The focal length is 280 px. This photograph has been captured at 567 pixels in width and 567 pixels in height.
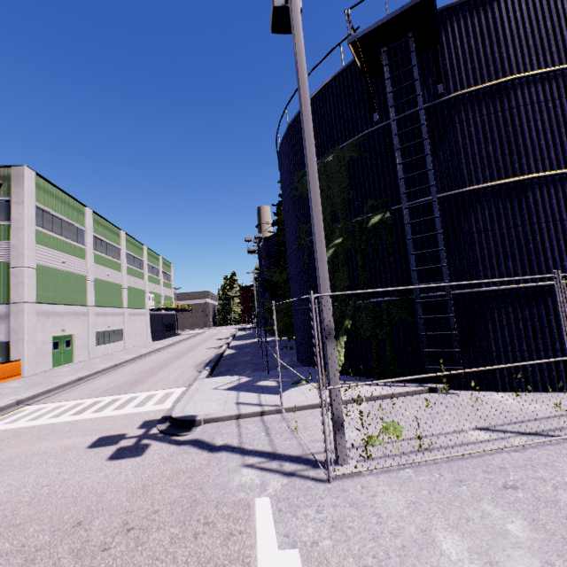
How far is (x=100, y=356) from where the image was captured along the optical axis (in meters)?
28.8

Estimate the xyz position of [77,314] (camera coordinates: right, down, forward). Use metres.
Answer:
(-18.80, 2.87, 25.88)

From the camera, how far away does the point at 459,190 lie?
884 cm

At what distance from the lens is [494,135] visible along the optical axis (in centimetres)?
857

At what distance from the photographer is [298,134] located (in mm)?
13664

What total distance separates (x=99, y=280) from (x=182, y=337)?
2474 centimetres

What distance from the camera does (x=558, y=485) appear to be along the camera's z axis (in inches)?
162

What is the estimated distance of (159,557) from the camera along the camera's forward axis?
3613 mm

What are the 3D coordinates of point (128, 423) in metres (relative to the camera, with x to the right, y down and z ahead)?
(-4.71, 4.28, 8.63)

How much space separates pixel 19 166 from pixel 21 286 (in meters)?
8.77

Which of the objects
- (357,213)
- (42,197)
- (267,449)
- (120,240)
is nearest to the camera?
(267,449)

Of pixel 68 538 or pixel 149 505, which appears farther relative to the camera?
pixel 149 505

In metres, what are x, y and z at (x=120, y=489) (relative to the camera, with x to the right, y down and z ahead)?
(-2.98, 3.78, 5.20)

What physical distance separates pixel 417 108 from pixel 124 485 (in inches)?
507

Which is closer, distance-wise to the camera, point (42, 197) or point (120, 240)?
point (42, 197)

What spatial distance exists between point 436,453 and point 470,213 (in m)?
6.94

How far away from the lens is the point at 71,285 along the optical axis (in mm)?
25281

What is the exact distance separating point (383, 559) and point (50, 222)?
29.8 meters

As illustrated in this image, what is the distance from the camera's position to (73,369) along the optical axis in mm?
21469

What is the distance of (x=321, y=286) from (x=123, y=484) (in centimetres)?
528

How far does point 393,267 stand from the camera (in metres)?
9.80

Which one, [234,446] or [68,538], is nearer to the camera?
[68,538]

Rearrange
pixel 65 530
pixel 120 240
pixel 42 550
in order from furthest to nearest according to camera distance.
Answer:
pixel 120 240 > pixel 65 530 > pixel 42 550
